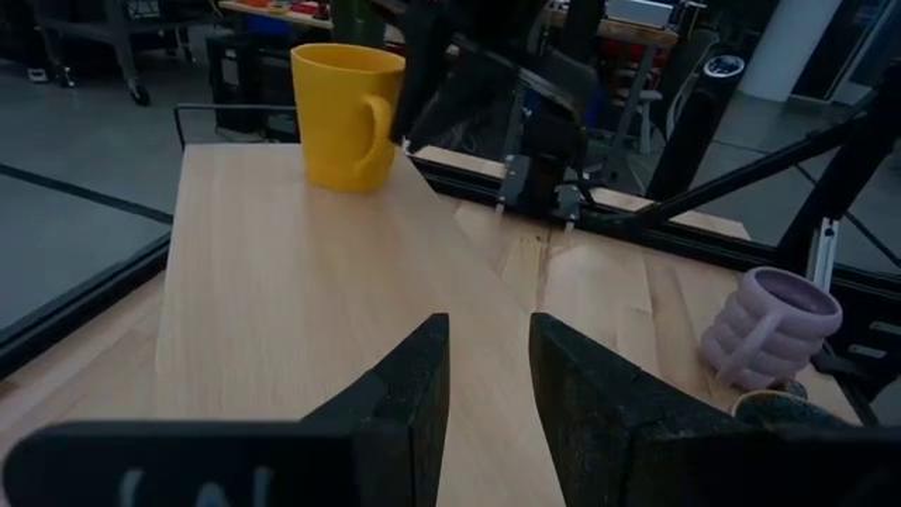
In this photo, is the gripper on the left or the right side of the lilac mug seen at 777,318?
Left.
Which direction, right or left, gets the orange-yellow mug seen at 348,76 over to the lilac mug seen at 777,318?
Right.
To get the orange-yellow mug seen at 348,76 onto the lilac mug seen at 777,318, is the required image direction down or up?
Down.
